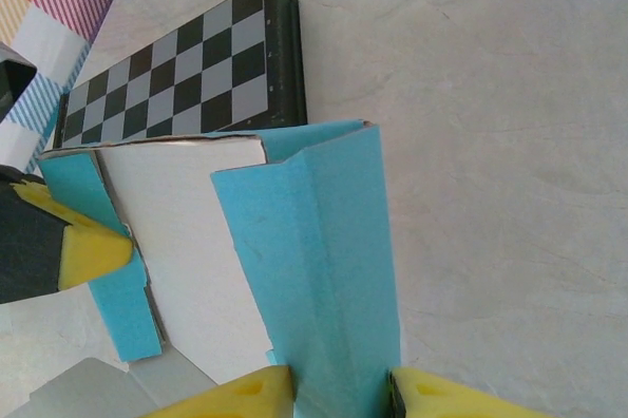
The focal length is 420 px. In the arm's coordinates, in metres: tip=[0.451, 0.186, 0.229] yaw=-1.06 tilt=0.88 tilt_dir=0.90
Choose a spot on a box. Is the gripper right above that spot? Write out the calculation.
Box: at (318, 264)
Where the gripper would land: (339, 389)
Error right in the image ≈ 0.010 m (measured parallel to the ground, though from here the point appears left of the landing spot)
Error up in the image ≈ 0.021 m
Image right, in the arm's axes = (cos(yaw), sin(yaw)) = (cos(-1.06), sin(-1.06)) = (0.489, -0.872)
Image up, in the arm's axes = (-sin(yaw), cos(yaw)) = (0.872, 0.489)
Move = error right × image right + error up × image up = 0.010 × (0.489, -0.872) + 0.021 × (0.872, 0.489) = (0.023, 0.002) m
New position = tip + move = (0.451, 0.186) + (0.023, 0.002) = (0.474, 0.188) m
Length of the move = √(0.023² + 0.002²) = 0.023 m
Lined up (within 0.02 m)? 0.023 ≥ 0.02, so no
